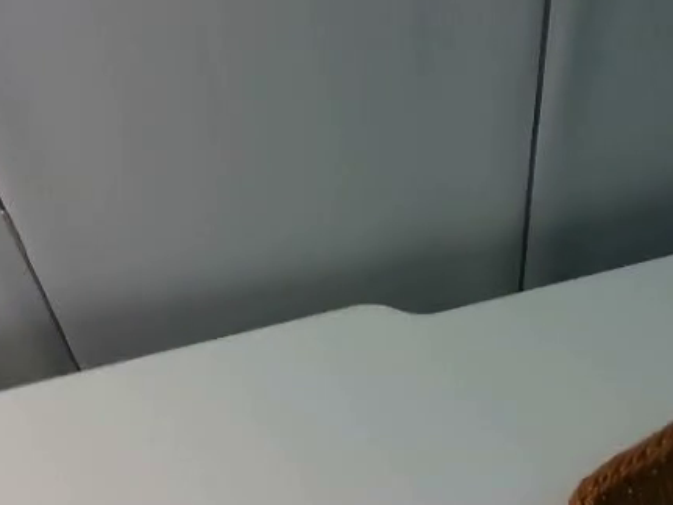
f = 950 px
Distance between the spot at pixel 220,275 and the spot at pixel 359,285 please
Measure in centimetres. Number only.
12.3
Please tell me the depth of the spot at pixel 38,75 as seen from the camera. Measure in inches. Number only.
24.9
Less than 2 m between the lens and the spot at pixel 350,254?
Yes.
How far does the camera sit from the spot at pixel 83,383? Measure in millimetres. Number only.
763
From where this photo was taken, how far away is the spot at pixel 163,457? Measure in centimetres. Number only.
70.2
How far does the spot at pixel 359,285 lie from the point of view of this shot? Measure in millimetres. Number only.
833
